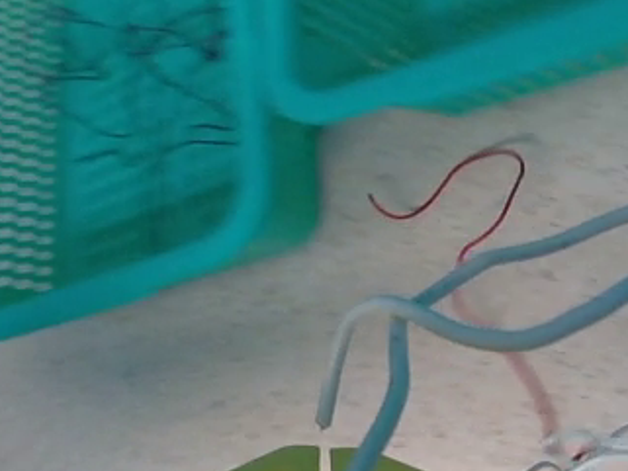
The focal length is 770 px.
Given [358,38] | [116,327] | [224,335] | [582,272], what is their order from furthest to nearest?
[116,327], [224,335], [358,38], [582,272]

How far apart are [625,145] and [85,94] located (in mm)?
366

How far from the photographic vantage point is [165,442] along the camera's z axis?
0.43m

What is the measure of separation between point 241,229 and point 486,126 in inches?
5.55

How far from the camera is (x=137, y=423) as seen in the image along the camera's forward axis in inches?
17.61

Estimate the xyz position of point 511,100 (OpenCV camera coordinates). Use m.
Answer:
(0.095, -0.065, 0.366)

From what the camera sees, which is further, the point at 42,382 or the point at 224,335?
the point at 42,382

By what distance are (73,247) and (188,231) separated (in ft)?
0.32

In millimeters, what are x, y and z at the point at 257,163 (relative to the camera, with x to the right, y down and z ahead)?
(-23, -29, 306)

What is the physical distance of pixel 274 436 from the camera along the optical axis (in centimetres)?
39.5

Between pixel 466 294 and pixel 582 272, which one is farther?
pixel 466 294

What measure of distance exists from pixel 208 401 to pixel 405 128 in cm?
18.3

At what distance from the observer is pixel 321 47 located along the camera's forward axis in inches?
13.10

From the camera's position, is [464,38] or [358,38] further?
[464,38]

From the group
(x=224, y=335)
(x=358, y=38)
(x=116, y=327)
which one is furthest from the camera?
(x=116, y=327)

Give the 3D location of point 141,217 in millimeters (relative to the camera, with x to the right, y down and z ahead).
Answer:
(-108, -11, 480)

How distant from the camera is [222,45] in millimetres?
478

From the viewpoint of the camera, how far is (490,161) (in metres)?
0.37

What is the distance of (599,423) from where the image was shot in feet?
1.03

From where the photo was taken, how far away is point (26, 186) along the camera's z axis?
50.4 cm

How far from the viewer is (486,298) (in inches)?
13.84

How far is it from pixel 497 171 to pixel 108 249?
0.837 feet

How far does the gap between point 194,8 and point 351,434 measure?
293mm
